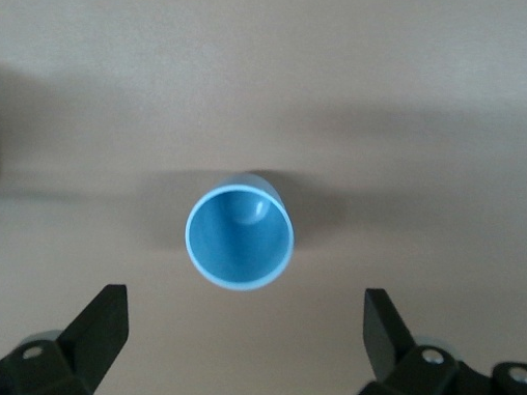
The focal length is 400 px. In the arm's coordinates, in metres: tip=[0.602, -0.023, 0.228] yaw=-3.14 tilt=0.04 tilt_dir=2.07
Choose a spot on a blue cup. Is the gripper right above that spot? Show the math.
Blue cup: pixel (240, 232)
Spot straight below the gripper: (256, 193)
Gap right in the image ~ -0.017 m
Gap up in the image ~ -0.036 m
Image right, in the arm's axes = (cos(yaw), sin(yaw)) = (cos(-3.14), sin(-3.14)) = (-1.000, -0.002)
Image up, in the arm's axes = (-sin(yaw), cos(yaw)) = (0.002, -1.000)
Move = gap right * image right + gap up * image up = -0.017 * (-1.000, -0.002) + (-0.036) * (0.002, -1.000) = (0.017, 0.036) m
New position = tip + move = (0.602, -0.023) + (0.017, 0.036) = (0.619, 0.013) m
Distance to move = sqrt(0.017**2 + 0.036**2) = 0.040 m
Lined up (within 0.02 m)? 0.040 >= 0.02, so no
